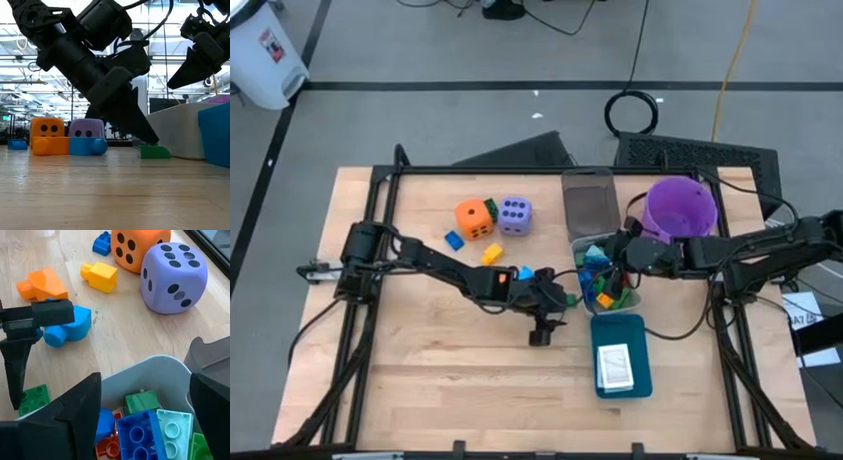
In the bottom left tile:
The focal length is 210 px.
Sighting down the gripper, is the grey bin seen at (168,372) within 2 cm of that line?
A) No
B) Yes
A
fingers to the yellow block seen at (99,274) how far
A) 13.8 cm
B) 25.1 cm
B
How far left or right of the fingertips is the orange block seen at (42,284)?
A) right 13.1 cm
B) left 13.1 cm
B
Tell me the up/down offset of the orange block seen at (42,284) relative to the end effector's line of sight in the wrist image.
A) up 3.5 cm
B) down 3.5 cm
A
